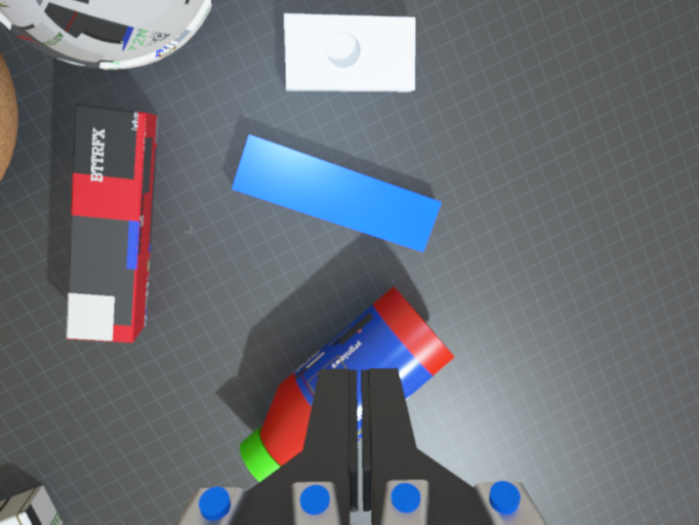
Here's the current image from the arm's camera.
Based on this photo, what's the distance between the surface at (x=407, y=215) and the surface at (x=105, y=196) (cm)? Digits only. 15.1
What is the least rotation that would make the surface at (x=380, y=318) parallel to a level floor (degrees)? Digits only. 62
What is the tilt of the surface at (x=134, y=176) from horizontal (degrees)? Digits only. 1
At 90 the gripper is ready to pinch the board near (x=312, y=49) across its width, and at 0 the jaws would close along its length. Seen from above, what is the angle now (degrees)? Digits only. 0
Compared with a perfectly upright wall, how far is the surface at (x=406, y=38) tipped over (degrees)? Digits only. 90
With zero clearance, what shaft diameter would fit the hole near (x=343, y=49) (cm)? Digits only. 1.8
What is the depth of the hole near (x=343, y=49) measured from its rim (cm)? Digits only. 0.5
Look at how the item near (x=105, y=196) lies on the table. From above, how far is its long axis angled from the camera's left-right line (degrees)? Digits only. 83
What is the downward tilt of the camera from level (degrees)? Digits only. 76
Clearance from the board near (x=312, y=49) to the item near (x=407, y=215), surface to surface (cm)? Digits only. 2.8
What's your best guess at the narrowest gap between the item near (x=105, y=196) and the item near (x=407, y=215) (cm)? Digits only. 4.0
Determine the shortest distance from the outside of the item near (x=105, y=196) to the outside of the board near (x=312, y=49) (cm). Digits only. 6.6
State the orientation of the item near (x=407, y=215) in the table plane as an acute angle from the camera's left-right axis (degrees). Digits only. 19
